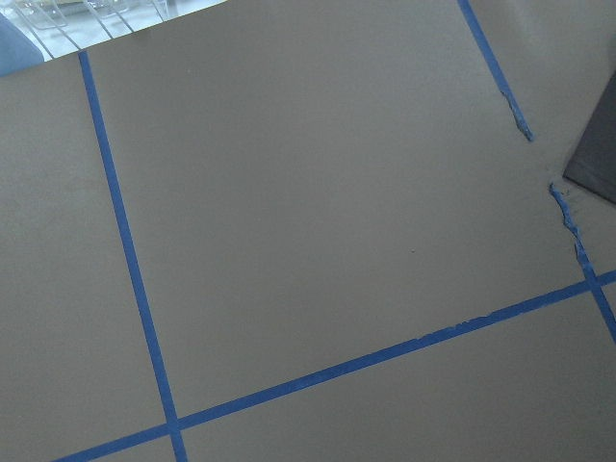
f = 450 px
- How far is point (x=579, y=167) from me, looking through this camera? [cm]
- 42.8 cm
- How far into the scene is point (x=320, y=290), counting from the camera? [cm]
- 42.2 cm
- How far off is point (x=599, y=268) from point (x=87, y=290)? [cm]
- 48.3 cm
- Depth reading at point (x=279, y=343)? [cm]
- 41.4 cm
